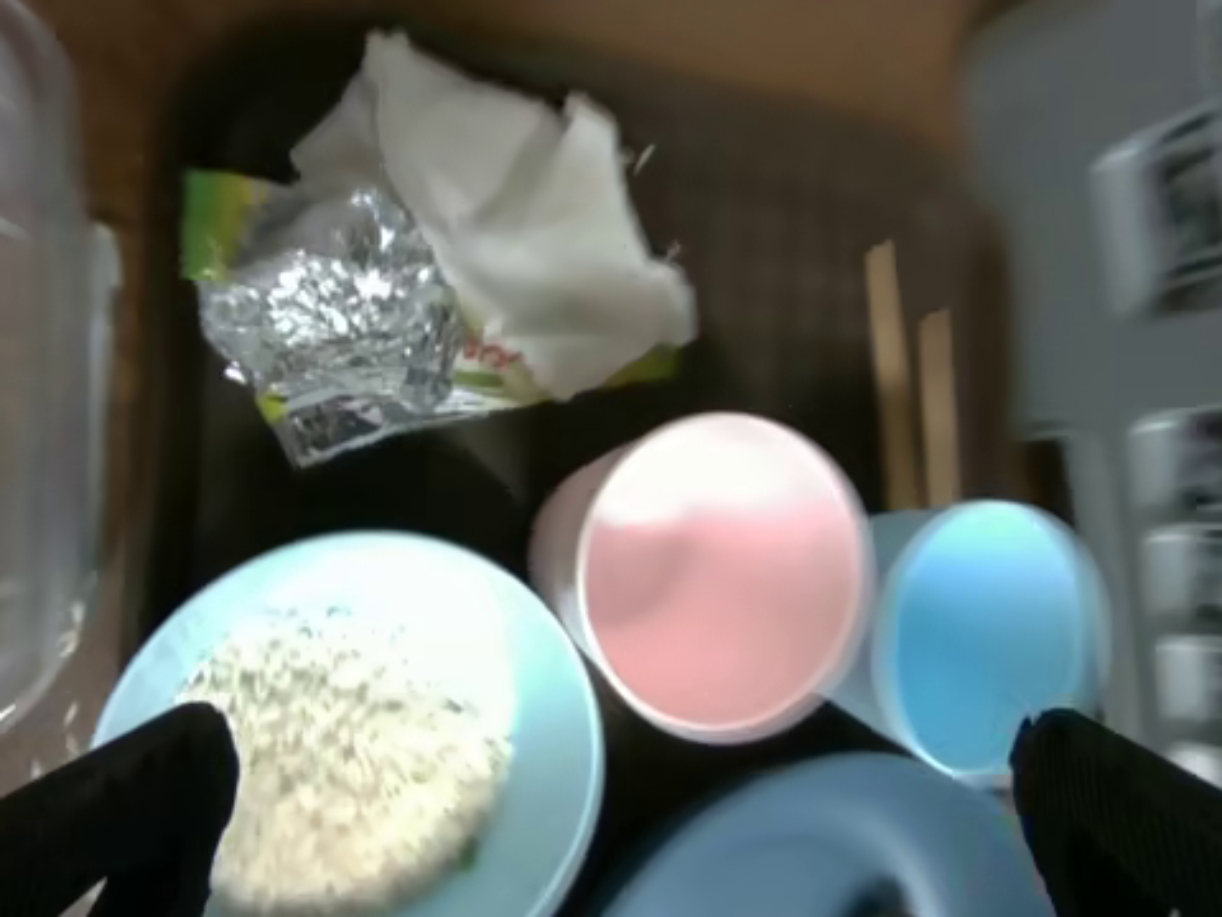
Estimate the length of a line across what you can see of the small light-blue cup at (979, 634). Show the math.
True size ≈ 7.6 cm
Opposite edges: (948, 773), (1010, 502)
Size in the image = √((1010 - 948)² + (773 - 502)²) = 278 px
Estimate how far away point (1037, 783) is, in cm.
9.3
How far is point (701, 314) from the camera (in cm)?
28.9
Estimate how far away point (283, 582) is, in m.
0.201
